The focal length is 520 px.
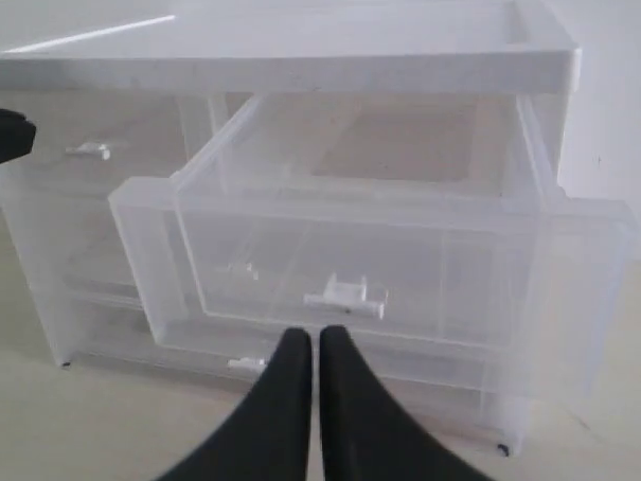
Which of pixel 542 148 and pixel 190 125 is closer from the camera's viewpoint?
pixel 542 148

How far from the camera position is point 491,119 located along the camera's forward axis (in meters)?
0.260

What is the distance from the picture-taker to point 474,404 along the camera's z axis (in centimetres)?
33.5

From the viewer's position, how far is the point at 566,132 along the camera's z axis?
47.0 cm

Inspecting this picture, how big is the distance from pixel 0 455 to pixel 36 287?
11.8cm

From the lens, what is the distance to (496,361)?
316 mm

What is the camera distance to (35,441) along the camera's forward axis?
1.187 ft

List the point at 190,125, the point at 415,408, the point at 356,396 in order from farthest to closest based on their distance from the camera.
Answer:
the point at 415,408
the point at 190,125
the point at 356,396

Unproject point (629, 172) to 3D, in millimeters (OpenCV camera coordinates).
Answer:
(276, -61, 471)

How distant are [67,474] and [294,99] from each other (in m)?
0.274

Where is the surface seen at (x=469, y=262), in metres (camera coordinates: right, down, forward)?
(0.083, 0.012, 0.292)

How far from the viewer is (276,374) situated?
93 mm

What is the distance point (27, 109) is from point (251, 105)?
15.5 centimetres

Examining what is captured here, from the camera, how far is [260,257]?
33.2cm

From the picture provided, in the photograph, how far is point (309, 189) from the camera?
0.311 m

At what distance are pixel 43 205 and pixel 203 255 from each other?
12.8 centimetres

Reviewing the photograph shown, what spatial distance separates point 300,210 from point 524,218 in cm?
12.4

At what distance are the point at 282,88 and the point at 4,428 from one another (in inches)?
12.27

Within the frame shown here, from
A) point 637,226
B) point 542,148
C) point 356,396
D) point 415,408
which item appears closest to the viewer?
point 356,396

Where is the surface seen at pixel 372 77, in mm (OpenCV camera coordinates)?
(25, -78, 249)

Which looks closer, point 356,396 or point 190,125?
point 356,396

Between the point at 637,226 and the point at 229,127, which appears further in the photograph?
the point at 637,226

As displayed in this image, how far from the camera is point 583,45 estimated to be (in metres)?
0.433
